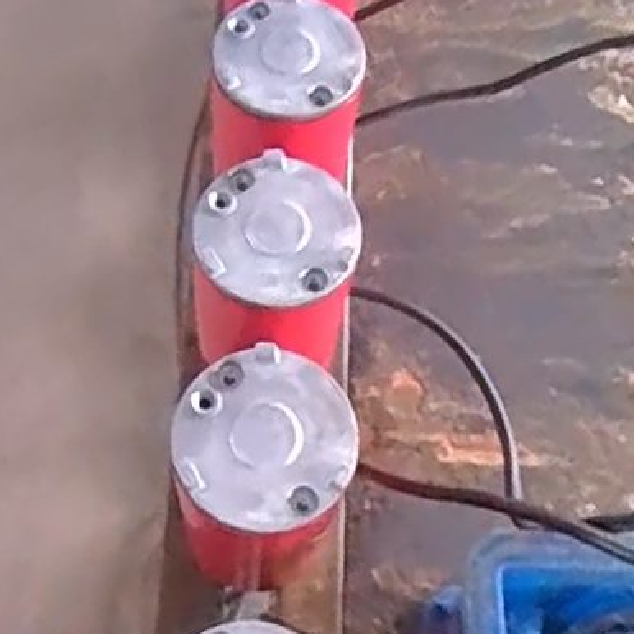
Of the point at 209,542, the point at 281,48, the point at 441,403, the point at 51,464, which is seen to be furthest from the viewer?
the point at 51,464

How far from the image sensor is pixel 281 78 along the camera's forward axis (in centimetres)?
48.9

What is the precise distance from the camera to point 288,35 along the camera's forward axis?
503 millimetres

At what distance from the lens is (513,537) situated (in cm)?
43.7

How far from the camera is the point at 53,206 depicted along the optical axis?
1.54m

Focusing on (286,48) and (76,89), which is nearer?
(286,48)

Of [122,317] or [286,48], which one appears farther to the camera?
[122,317]

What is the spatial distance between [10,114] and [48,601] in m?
0.74

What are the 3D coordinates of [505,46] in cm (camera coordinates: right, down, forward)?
(13.7, -19.7, 72.3)

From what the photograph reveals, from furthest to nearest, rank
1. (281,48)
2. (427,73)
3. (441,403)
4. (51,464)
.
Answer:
(51,464), (427,73), (441,403), (281,48)

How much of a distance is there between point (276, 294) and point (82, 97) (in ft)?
3.95

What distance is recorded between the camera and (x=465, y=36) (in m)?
0.72

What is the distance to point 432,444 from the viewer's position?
1.974ft

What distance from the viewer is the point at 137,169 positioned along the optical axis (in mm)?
1543

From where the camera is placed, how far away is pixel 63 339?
59.18 inches

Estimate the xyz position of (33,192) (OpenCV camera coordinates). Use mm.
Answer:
(-441, -193, 1543)

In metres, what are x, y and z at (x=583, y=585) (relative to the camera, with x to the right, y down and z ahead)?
(0.123, 0.123, 0.482)

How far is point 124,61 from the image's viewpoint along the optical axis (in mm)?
1560

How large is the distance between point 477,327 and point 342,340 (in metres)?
0.09

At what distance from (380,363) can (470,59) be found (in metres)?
0.25

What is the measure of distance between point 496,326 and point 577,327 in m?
0.05

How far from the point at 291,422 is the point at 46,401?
1.11 m

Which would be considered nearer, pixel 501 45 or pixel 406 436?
pixel 406 436
